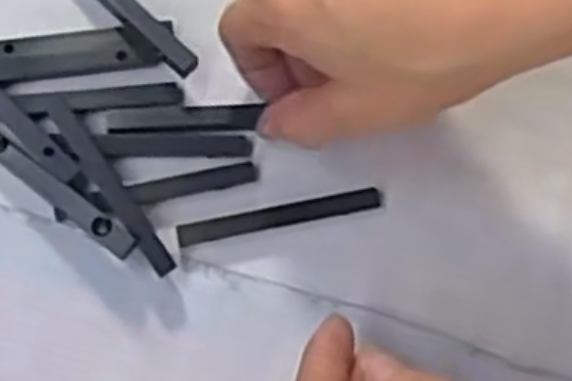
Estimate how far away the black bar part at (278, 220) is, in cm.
38.6
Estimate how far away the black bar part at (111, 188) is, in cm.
38.3
